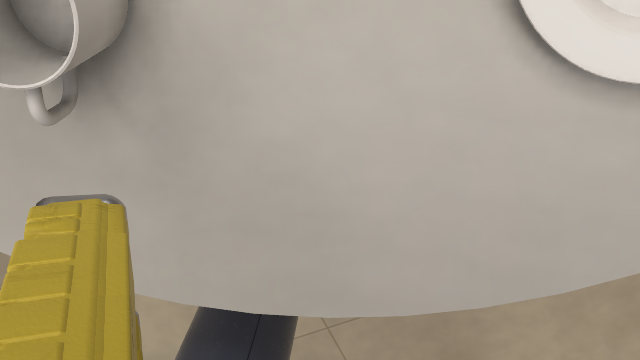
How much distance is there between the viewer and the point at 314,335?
5.013ft

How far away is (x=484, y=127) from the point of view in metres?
0.474

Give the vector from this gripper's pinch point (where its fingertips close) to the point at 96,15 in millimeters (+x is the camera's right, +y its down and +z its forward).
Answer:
(-167, -136, 259)

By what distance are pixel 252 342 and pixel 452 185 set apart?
38.8cm

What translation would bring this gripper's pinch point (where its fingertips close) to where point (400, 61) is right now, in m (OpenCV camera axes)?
(0.044, -0.117, 0.315)

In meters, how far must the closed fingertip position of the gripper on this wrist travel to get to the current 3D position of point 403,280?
0.408

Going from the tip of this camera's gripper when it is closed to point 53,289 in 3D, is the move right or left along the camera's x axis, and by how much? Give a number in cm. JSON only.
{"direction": "left", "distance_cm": 6.2}

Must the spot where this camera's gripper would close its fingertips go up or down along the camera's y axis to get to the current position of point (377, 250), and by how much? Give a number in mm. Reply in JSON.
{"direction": "down", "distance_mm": 36}

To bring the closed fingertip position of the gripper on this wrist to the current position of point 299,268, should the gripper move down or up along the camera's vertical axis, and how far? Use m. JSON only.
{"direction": "down", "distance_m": 0.054}

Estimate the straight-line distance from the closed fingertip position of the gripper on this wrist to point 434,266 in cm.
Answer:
40.1

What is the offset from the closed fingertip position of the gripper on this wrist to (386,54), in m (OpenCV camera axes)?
(0.033, -0.122, 0.314)

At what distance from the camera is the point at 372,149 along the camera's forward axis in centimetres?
49.1

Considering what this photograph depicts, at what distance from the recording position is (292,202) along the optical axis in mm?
519

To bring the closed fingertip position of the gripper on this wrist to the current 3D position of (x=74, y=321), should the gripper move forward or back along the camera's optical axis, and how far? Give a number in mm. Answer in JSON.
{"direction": "back", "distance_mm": 49}

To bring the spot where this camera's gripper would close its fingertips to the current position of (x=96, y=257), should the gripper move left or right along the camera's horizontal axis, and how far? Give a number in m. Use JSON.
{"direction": "left", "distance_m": 0.059}

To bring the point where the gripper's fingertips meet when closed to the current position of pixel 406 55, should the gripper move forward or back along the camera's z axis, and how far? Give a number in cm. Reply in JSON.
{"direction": "forward", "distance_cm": 31.3}

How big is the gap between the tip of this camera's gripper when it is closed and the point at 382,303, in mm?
423

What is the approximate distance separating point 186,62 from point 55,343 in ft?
1.342

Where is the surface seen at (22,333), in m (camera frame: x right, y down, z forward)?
(-0.045, 0.023, 0.091)

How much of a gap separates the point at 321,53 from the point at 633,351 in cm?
134.8
